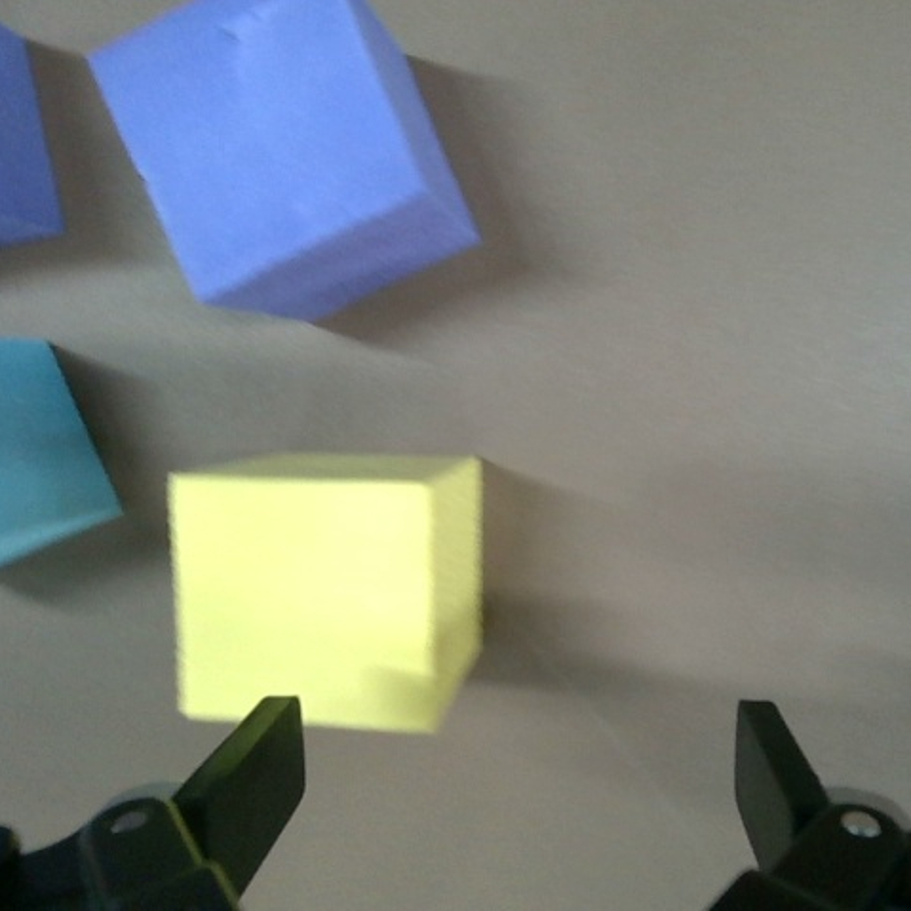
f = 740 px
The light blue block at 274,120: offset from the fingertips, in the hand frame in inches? 2.1 in to the left, 5.4 in up and 0.3 in forward
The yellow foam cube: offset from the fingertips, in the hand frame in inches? 1.7 in to the left, 1.4 in up and 0.3 in forward
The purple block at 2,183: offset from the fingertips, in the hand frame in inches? 5.9 in to the left, 5.4 in up and 2.2 in forward
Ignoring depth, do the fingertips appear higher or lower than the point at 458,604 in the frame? lower
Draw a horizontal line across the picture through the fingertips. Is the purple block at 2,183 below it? no
